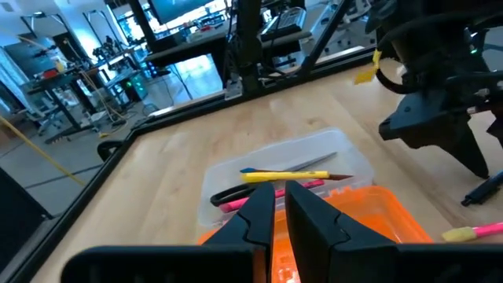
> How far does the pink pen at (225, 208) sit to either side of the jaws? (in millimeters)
46 mm left.
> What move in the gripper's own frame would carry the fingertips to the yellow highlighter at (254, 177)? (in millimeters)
10 mm left, then 125 mm down, then 253 mm forward.
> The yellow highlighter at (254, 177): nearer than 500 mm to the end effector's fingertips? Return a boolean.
True
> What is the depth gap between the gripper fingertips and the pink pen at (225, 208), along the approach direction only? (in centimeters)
18.5 cm.
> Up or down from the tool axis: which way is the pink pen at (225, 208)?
Down.
